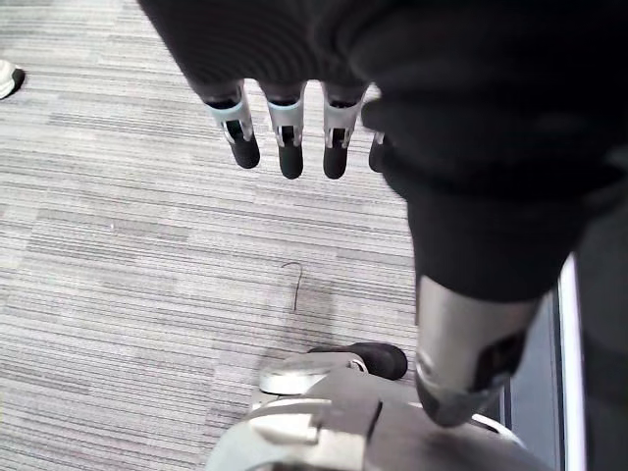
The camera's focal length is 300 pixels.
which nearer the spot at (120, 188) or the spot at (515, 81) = the spot at (515, 81)
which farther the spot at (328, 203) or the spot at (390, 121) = the spot at (328, 203)
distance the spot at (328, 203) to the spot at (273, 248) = 15 centimetres
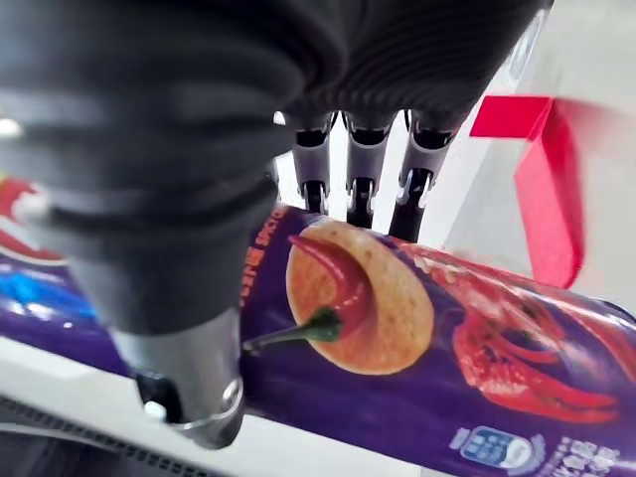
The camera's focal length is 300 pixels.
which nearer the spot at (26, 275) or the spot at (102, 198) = the spot at (102, 198)
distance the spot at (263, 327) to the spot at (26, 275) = 6 centimetres
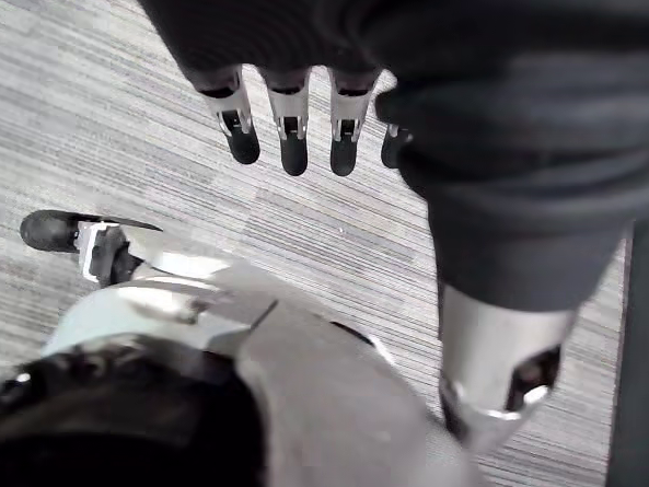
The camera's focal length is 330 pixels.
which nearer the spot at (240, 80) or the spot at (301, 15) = the spot at (301, 15)
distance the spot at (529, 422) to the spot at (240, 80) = 82 centimetres
